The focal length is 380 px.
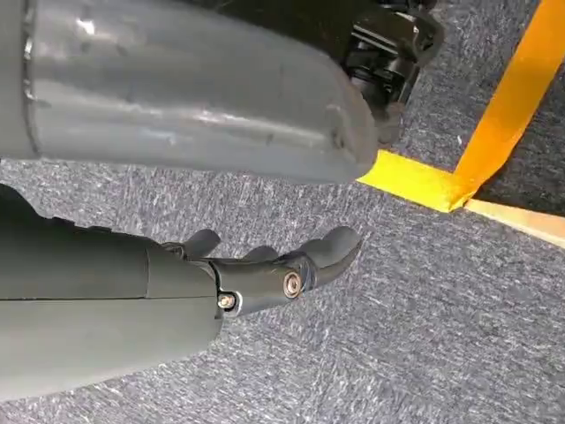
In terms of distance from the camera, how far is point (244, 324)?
2.346ft

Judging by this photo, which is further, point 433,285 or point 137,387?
point 137,387

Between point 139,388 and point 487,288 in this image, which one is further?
point 139,388

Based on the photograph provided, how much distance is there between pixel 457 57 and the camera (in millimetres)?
590

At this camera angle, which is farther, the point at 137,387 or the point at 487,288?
the point at 137,387

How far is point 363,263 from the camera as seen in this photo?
652mm

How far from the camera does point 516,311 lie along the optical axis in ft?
1.969

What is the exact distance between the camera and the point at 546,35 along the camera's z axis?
55.7 centimetres

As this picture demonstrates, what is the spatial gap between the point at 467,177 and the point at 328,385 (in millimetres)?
422

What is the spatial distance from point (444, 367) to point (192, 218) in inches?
19.94

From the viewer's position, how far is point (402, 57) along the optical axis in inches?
8.85

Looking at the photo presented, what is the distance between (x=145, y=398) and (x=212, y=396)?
16.1 centimetres

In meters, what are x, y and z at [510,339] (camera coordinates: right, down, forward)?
(0.349, 0.197, 0.605)

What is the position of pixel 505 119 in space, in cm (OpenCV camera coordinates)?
(32.5, -13.5, 58.0)

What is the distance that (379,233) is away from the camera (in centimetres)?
64.2

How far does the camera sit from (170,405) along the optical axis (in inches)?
30.40

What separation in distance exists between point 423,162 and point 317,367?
1.300 ft

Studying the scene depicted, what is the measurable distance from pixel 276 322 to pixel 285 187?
0.812 feet

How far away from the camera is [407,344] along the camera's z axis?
646 mm

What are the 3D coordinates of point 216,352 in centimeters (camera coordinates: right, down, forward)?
(-12.9, 27.3, 73.5)

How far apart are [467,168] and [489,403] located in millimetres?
374
